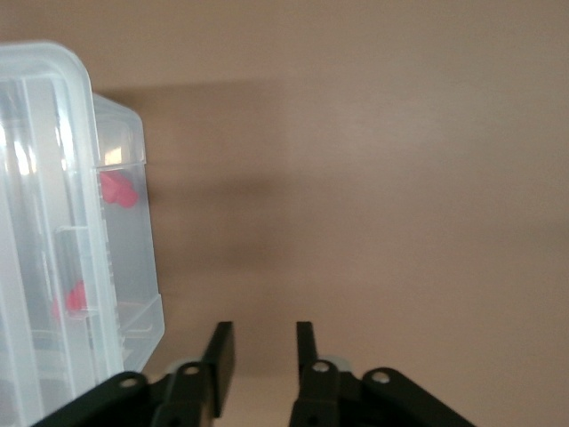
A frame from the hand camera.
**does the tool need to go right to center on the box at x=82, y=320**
No

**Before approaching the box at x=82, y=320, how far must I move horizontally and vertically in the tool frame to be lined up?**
Left 17.2 cm, down 5.2 cm

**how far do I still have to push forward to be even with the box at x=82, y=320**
Around 14.1 cm

